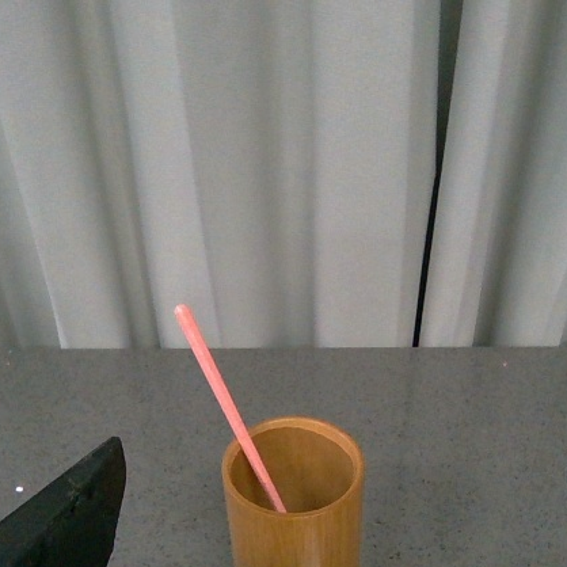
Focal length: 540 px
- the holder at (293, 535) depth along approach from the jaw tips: 4.6in
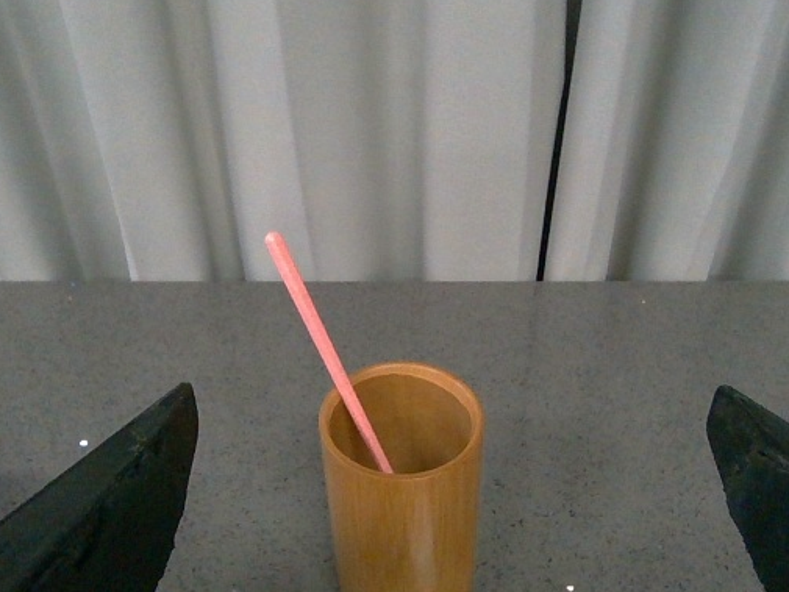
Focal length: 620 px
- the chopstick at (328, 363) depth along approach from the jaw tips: 6.9in
